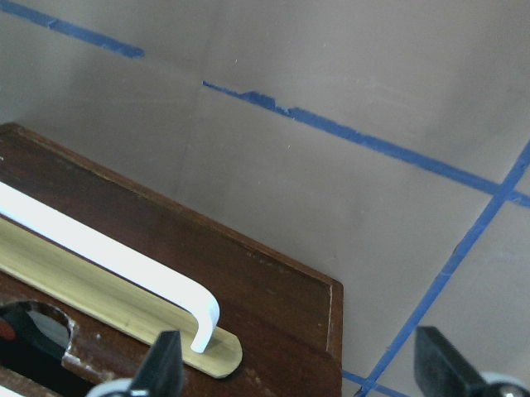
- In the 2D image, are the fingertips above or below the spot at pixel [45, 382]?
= above
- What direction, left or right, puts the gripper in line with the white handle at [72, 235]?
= left
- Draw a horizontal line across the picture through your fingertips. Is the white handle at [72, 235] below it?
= no
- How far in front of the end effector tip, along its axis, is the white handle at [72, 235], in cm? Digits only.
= 3.4
